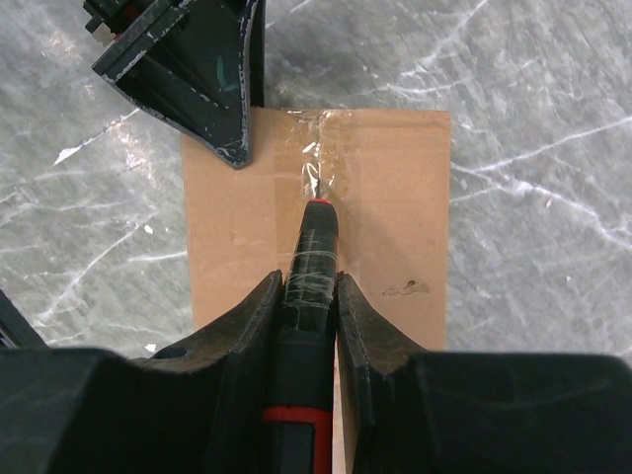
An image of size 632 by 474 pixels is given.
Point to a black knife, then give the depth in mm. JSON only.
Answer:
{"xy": [314, 237], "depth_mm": 161}

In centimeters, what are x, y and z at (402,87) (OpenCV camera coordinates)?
(6.7, -12.5, 32.7)

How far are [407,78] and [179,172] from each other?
20.7 cm

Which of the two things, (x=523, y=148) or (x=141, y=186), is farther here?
(x=523, y=148)

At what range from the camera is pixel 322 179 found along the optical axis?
23.5cm

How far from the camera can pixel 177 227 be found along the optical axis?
0.330 m

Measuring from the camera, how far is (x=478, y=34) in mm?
325

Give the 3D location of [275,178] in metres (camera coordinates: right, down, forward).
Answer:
(-0.029, -0.034, 0.231)

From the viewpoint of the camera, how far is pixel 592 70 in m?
0.338

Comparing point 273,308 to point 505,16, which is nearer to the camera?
point 273,308

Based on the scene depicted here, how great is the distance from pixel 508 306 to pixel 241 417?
35.0 cm

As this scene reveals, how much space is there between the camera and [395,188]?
242mm

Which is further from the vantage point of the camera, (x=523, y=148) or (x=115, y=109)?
(x=523, y=148)

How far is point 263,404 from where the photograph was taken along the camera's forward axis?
10.3 centimetres

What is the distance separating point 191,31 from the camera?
0.554ft

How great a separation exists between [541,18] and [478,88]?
0.079 m

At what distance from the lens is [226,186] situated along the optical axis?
0.751 ft

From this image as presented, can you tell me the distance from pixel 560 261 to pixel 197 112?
0.345 m
